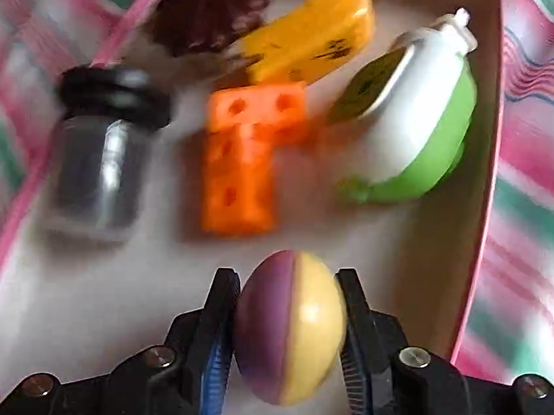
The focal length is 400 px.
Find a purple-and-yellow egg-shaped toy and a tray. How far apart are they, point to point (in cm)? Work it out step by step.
Purple-and-yellow egg-shaped toy: at (291, 329), depth ≈ 8.9 cm
Tray: at (482, 174), depth ≈ 13.2 cm
Gap across the image ≈ 7.7 cm
Depth gap = 13.2 - 8.9 = 4.3 cm
Total distance = √(gap across the image² + depth gap²) = √(7.7² + 4.3²) = 8.8 cm
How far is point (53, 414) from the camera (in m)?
0.058
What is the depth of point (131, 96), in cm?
15.5
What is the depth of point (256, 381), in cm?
9.3
